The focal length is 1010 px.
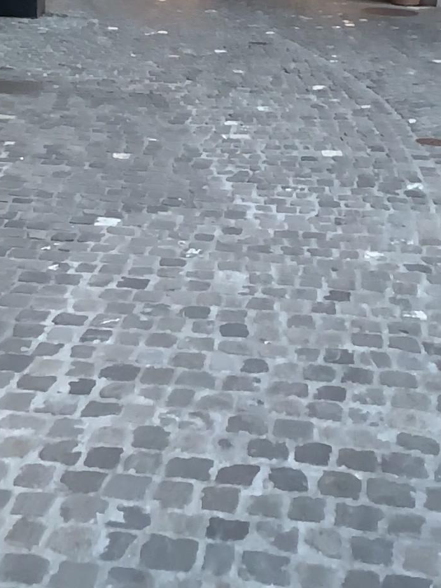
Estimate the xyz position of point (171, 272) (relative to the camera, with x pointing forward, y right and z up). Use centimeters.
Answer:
(349, -17, 7)

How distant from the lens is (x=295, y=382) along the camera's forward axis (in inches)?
110

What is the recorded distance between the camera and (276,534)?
2160 mm

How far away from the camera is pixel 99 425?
2541 millimetres

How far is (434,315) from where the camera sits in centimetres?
325

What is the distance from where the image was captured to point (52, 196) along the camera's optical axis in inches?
167

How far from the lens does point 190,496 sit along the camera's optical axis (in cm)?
227

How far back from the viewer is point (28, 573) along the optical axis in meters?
2.02

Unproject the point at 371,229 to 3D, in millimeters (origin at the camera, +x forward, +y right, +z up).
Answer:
(4034, 606, 256)

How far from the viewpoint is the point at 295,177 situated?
469 centimetres

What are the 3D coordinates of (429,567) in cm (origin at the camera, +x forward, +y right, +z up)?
(208, 41, -54)

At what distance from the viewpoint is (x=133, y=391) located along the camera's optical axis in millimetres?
2704
